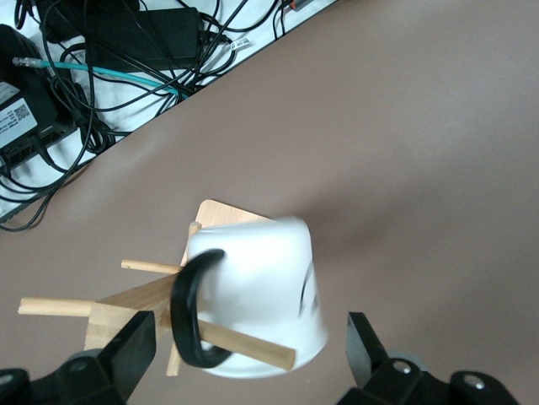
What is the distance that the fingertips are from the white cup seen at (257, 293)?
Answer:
39 millimetres.
